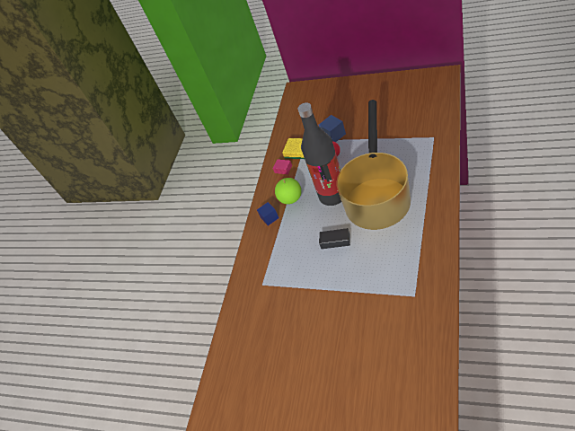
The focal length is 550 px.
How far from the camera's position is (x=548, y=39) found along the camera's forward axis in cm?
249.2

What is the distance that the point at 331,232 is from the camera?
1.339m

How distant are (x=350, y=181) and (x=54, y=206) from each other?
6.054 ft

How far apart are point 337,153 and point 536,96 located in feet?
4.082

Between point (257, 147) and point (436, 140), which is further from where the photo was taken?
point (257, 147)

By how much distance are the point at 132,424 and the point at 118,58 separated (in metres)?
1.414

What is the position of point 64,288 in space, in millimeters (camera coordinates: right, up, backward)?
(-948, -311, -2347)

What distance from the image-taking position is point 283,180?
1435mm

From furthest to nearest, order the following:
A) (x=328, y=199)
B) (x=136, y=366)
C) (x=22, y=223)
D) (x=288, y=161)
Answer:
(x=22, y=223) → (x=136, y=366) → (x=288, y=161) → (x=328, y=199)

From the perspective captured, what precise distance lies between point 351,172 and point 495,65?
144.3 cm

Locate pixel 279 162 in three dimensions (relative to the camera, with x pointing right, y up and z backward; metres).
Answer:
(-0.021, 0.147, -1.547)

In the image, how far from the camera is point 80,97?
207.8 centimetres

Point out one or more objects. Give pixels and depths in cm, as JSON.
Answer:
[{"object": "block", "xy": [282, 166], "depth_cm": 153.5}, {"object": "box", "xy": [334, 238], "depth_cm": 132.5}, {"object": "bottle", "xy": [320, 157], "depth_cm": 129.0}, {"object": "cube", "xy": [268, 214], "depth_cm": 141.9}]

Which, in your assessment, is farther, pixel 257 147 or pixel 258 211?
pixel 257 147

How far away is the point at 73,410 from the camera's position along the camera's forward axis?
77.31 inches

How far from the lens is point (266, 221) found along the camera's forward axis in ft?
4.689

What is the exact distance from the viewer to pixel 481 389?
1.632m

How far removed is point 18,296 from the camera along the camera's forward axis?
2391 millimetres
